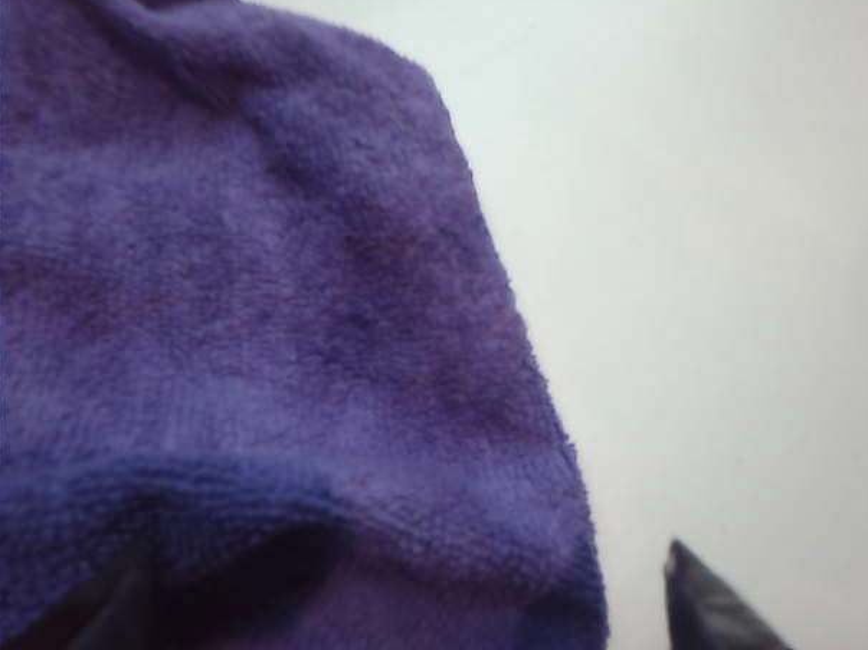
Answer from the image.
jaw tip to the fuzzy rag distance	0.043 meters
